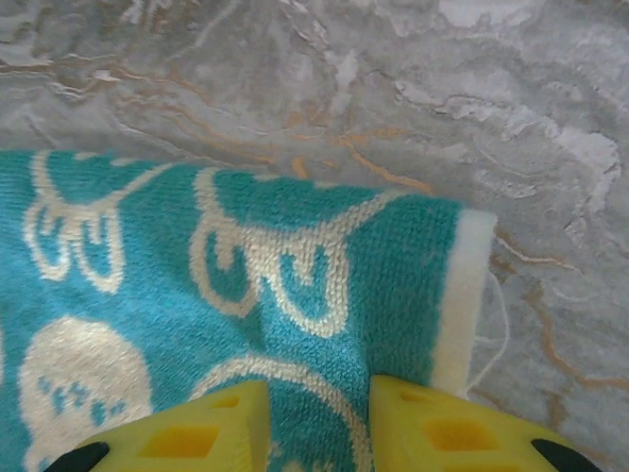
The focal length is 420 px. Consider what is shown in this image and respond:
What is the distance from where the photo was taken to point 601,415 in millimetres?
88

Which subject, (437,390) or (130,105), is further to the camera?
(130,105)

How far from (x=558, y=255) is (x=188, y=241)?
8.5 centimetres

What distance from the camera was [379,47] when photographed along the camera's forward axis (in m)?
0.107

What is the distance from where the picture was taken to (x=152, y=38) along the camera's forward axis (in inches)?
5.22

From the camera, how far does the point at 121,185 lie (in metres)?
0.109

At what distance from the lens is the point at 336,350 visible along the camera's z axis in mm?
92

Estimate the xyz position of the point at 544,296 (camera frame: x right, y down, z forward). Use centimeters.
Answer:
(5.2, 1.3, 9.2)

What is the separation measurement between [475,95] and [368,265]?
0.049 metres

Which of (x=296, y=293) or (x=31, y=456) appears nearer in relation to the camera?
(x=296, y=293)

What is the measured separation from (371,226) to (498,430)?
0.141 ft

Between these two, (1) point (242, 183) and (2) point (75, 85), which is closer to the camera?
(1) point (242, 183)

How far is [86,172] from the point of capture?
11.4 cm

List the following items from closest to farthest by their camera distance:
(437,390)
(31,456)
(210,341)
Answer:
(437,390) → (210,341) → (31,456)

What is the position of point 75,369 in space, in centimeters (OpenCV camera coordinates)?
(-6.9, 3.9, 11.9)

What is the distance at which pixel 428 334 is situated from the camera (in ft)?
0.279

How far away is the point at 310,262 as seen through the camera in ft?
0.297

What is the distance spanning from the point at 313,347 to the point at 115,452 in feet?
0.147

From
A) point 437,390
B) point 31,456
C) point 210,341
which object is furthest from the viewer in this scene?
point 31,456

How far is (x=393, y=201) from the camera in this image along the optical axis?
0.286 ft

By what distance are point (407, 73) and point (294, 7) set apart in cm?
3.8

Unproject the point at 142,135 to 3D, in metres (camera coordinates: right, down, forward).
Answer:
(-0.055, -0.032, 0.133)

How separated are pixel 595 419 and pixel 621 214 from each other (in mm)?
44
